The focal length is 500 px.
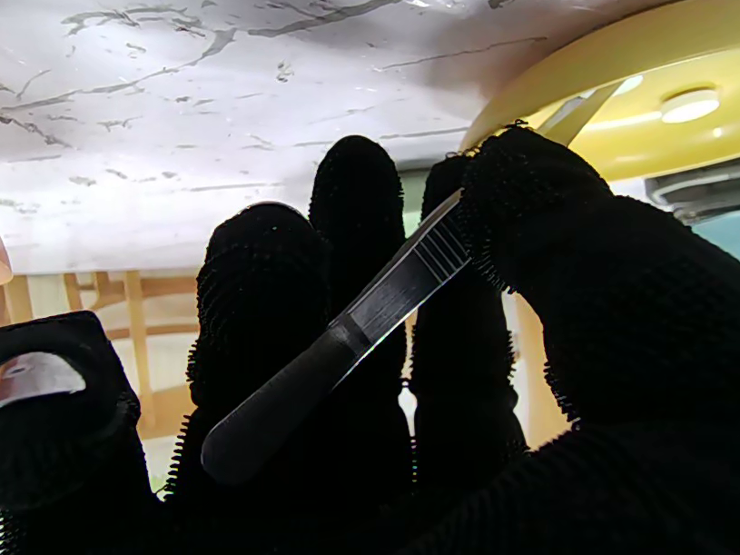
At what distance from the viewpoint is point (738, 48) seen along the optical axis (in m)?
0.080

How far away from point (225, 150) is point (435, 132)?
2.69 inches

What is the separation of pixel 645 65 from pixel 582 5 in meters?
0.023

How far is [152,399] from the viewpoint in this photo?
1.652ft

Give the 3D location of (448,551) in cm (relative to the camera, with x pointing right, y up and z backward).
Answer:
(0.8, -2.8, -5.2)

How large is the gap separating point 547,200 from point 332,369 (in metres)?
0.048

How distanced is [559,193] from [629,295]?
0.072 ft

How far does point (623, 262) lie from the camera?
0.215ft

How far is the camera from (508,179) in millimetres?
83

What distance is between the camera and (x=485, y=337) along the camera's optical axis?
12.0 centimetres

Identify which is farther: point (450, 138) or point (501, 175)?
point (450, 138)

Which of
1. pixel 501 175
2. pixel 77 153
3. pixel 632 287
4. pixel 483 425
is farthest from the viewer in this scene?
pixel 77 153

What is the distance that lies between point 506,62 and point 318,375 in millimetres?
86

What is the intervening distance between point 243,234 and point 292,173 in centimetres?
10.7

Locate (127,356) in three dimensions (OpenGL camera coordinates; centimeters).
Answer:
(-24.0, -7.8, -48.8)

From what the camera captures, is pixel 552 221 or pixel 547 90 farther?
pixel 547 90

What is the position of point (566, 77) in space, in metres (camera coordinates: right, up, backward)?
(0.037, 0.038, -0.094)

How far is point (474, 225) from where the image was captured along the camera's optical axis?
0.089m

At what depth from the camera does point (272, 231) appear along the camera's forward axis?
88 millimetres

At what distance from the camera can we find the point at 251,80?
115 mm

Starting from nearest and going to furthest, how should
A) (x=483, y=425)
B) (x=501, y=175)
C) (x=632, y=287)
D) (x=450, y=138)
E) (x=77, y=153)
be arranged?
(x=632, y=287), (x=501, y=175), (x=483, y=425), (x=77, y=153), (x=450, y=138)

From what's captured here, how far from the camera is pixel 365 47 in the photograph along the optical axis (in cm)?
10.7
